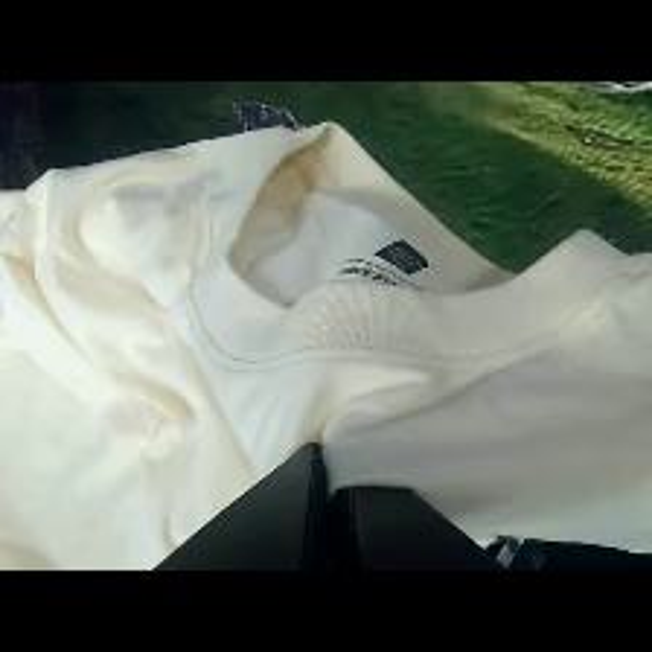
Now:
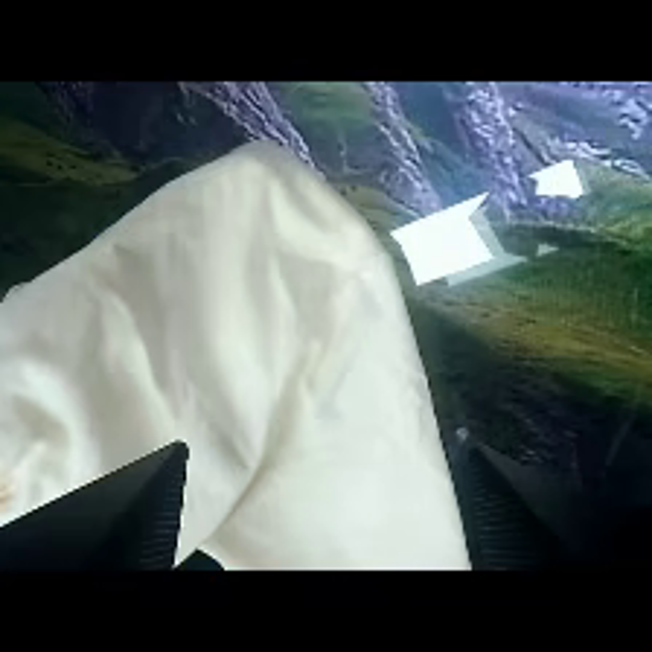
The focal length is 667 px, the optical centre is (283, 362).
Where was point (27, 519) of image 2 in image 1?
on the gripper
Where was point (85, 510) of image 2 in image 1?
on the gripper
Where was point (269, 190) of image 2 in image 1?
out of view
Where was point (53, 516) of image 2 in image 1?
on the gripper
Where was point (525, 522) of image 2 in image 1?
on the gripper
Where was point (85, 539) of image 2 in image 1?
on the gripper
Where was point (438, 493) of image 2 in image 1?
out of view
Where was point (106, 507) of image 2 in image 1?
on the gripper
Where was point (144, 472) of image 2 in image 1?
on the gripper
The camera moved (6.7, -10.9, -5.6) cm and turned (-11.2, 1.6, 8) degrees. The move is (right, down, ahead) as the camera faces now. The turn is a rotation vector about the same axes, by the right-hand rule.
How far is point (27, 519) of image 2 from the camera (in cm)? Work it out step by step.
In image 1: it moves with the camera, so can't triangulate
Estimated depth ≈ 11.6 cm
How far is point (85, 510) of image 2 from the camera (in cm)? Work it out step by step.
In image 1: it moves with the camera, so can't triangulate
Estimated depth ≈ 12.0 cm
